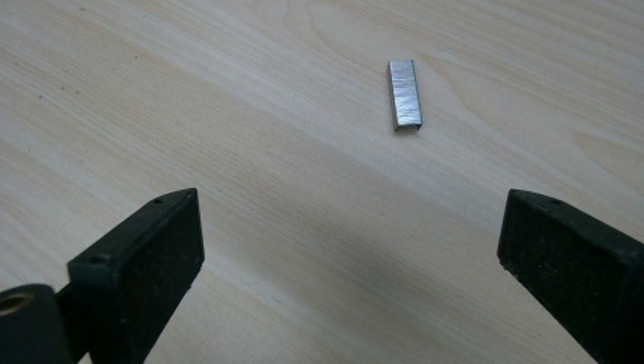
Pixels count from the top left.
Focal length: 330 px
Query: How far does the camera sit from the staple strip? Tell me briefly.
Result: Depth: 16 centimeters.
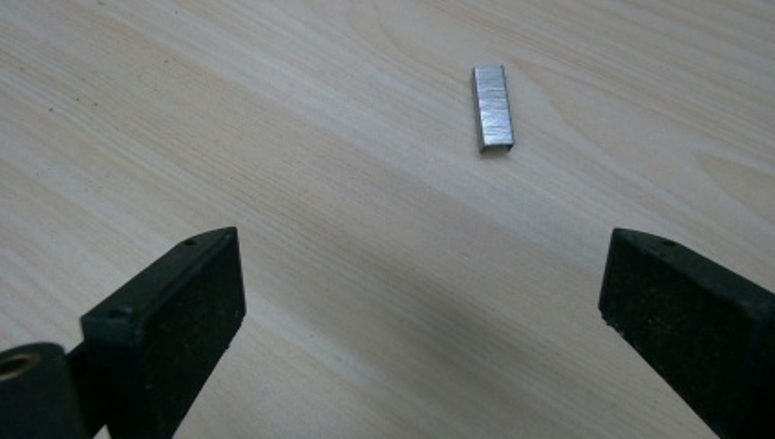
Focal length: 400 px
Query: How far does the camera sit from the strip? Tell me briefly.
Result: Depth: 16 centimeters.
